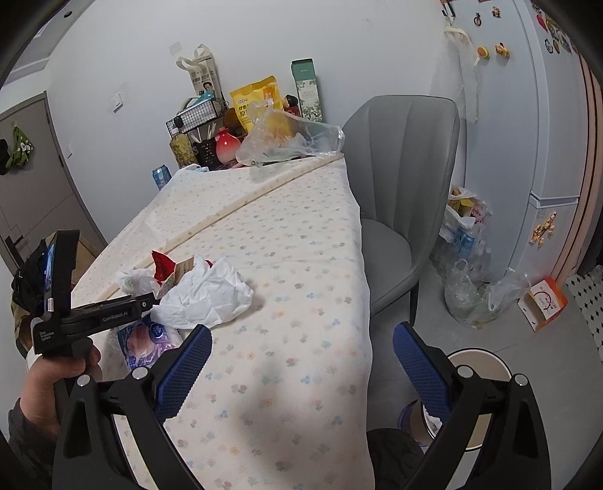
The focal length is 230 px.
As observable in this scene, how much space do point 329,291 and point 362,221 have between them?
66.7cm

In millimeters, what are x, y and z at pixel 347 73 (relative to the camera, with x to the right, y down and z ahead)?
(198, -801, 749)

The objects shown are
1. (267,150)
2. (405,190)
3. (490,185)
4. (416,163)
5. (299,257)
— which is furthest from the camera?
(490,185)

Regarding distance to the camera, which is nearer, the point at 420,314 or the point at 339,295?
the point at 339,295

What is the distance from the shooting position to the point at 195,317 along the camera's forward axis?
206mm

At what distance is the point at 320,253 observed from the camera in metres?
0.278

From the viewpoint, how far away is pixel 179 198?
22.01 inches

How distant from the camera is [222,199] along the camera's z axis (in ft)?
1.655

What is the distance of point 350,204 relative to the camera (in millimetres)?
364

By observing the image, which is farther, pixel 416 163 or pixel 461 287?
pixel 461 287

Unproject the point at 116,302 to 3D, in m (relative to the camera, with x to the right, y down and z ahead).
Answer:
(-0.175, 0.041, 0.164)

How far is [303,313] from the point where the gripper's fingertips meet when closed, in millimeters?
88

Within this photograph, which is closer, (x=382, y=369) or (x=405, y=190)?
(x=405, y=190)

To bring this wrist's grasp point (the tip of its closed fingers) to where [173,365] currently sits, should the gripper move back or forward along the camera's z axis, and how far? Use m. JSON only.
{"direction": "back", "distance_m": 0.057}

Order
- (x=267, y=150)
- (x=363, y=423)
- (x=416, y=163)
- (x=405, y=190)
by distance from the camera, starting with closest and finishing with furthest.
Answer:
(x=363, y=423) < (x=267, y=150) < (x=416, y=163) < (x=405, y=190)

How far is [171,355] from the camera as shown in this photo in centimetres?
7.8

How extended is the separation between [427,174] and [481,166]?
0.636m

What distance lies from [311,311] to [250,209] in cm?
27.4

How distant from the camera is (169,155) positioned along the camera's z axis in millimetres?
1026

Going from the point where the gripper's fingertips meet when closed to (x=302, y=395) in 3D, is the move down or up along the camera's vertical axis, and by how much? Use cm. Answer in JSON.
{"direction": "down", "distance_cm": 6.7}

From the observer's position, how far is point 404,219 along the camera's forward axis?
0.693 meters

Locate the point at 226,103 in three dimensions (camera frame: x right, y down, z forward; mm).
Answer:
(-350, -720, 861)

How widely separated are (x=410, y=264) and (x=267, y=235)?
0.466 meters

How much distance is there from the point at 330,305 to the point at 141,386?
0.180m

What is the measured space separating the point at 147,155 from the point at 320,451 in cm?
146.7

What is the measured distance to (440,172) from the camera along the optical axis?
0.442 metres

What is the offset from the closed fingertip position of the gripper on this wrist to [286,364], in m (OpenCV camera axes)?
(-0.013, 0.051, 0.049)
